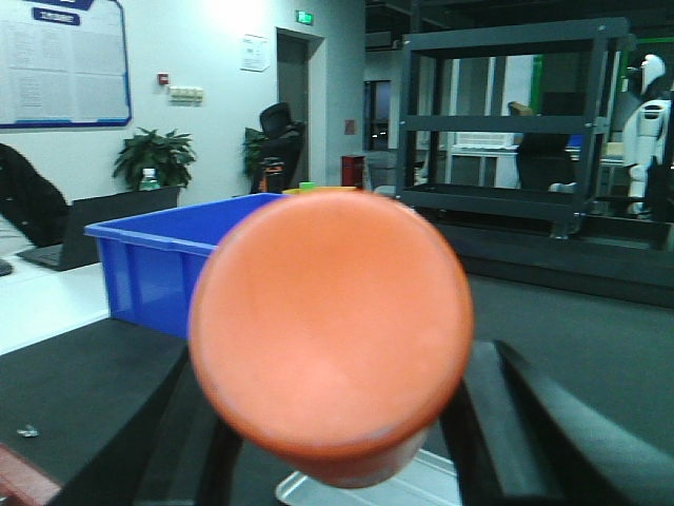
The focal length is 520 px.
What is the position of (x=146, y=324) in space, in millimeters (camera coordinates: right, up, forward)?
(-346, -159, 945)

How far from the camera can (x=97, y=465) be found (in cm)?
7.5

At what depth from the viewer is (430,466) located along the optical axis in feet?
1.83

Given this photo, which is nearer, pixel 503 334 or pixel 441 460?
pixel 441 460

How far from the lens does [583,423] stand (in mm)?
78

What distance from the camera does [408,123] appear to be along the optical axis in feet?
6.34

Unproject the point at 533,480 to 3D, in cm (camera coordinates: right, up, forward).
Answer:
(2.8, -3.4, 7.4)

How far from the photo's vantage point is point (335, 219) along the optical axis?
0.10 m

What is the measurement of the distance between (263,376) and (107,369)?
2.605 ft

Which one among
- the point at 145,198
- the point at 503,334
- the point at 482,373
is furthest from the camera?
the point at 145,198

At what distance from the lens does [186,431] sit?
8.5cm

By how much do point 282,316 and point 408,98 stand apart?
187.6cm

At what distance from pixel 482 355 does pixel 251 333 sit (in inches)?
1.74

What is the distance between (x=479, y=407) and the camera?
87mm

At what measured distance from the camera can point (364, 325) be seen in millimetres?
87

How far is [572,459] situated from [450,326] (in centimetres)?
2.5

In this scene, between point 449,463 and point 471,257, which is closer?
point 449,463

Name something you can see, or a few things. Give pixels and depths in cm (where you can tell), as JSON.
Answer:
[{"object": "dark rack", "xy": [506, 116]}, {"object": "orange capacitor", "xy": [330, 332], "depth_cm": 8.7}]
